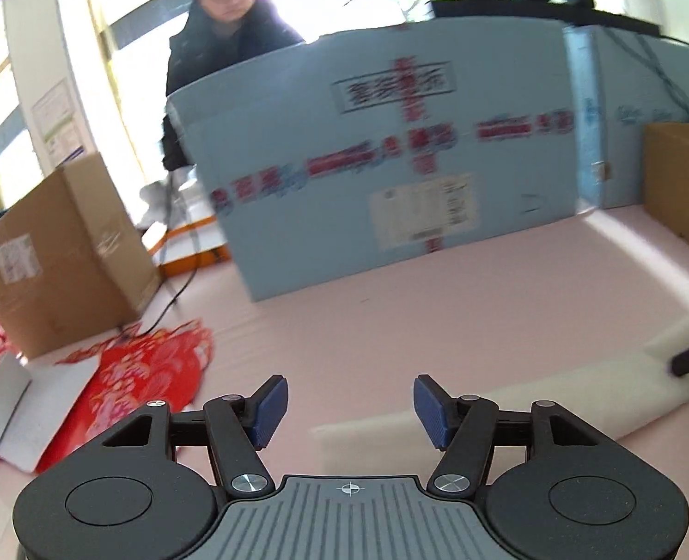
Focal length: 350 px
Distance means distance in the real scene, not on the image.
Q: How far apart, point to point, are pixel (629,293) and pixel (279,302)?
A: Roughly 16.1 inches in a straight line.
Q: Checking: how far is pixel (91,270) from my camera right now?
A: Pixel (91,270) sits about 17.5 inches away.
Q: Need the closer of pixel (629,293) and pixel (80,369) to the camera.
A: Pixel (629,293) sits closer.
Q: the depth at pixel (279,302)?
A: Its depth is about 16.6 inches.
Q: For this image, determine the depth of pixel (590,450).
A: Close to 2.3 inches.
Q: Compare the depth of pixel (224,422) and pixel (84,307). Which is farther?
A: It's pixel (84,307).
